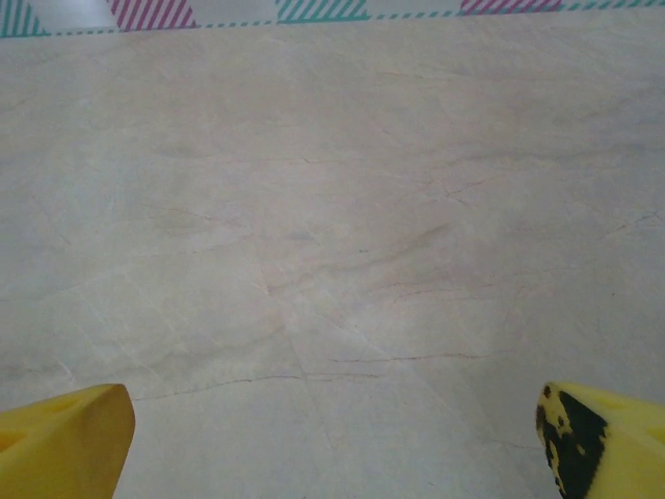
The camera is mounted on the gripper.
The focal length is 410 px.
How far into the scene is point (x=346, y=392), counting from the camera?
About 16.1 cm
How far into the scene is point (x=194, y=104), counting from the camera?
About 30.6 cm
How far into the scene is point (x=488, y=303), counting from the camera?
About 18.0 cm
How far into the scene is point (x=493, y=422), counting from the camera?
About 14.9 cm
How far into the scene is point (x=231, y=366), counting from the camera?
About 17.2 cm
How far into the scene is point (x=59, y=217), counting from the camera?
About 24.1 cm
